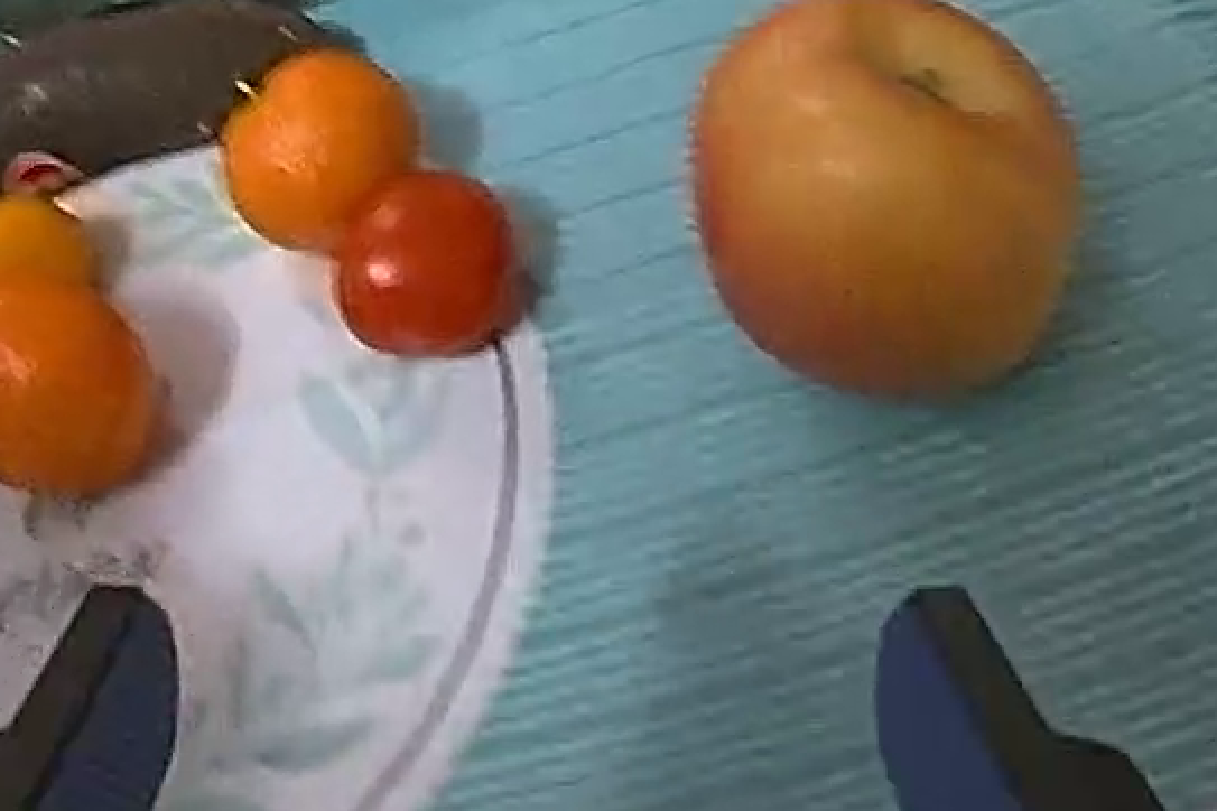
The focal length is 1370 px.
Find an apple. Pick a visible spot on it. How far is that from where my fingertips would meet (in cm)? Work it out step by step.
Where the fingertips would meet: pixel (535, 632), depth ~ 12.9 cm
Apple: pixel (886, 171), depth ~ 18.5 cm
Forward = object depth - fingertip depth = 18.5 - 12.9 = 5.6 cm
Right of the fingertips ~ 4.9 cm
Down from the fingertips ~ -4.8 cm
Straight-line distance = sqrt(forward**2 + right**2 + down**2) = sqrt(5.6**2 + 4.9**2 + (-4.8)**2) = 8.9 cm
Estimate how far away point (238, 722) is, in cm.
22.1
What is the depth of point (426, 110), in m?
0.292
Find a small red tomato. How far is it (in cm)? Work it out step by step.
Location: (426, 272)
Opposite edges: (428, 171), (428, 355)
Size in the image = 355 - 171 = 184 px
Real size ~ 3.3 cm
Distance from the camera = focal length * real size / size in the image = 1370 * 3.3 / 184 = 24.6 cm
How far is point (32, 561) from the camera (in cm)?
25.1
